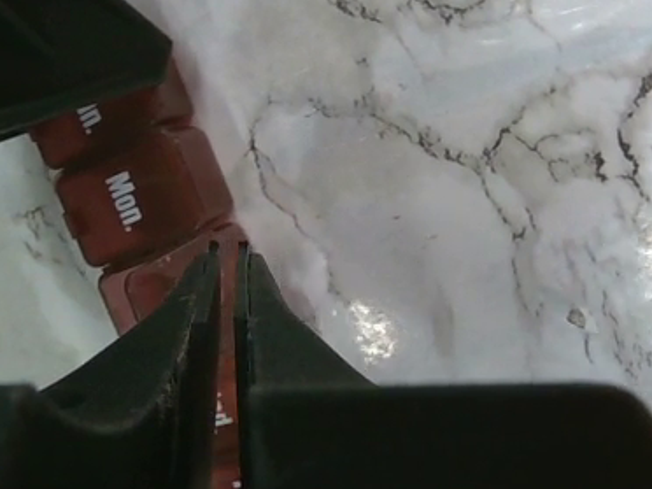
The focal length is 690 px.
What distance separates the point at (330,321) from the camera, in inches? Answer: 7.6 in
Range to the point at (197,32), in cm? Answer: 18.1 cm
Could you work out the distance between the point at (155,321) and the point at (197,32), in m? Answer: 0.104 m
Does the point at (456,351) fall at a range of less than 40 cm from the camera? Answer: yes
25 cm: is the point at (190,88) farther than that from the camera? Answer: no
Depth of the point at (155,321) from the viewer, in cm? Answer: 10.4 cm
